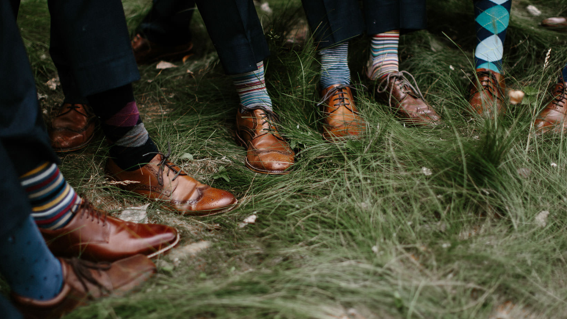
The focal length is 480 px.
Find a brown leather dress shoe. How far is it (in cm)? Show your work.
Position in the image: (85, 287)
Edge pixels: (19, 310), (151, 262)
Span in the image = √((151 − 19)² + (310 − 262)²) = 140 px
Real span ≈ 25.8 cm
Distance = focal length × real span / span in the image = 480 × 25.8 / 140 = 88.5 cm
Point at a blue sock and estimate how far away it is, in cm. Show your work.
Position in the image: (27, 262)
Edge pixels: (7, 234), (52, 297)
Span in the image = √((52 − 7)² + (297 − 234)²) = 77 px
Real span ≈ 13.0 cm
Distance = focal length × real span / span in the image = 480 × 13.0 / 77 = 81.0 cm
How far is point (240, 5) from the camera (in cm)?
128.7
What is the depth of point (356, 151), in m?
1.226
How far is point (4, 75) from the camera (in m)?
0.837
